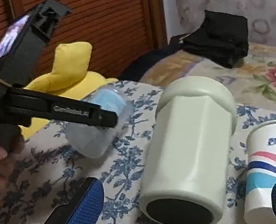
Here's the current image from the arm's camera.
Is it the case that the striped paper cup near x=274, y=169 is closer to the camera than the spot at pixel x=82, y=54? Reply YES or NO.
YES
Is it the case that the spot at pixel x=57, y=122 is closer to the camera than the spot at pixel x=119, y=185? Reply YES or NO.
NO
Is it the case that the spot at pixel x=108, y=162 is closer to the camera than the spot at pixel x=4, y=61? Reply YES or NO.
NO
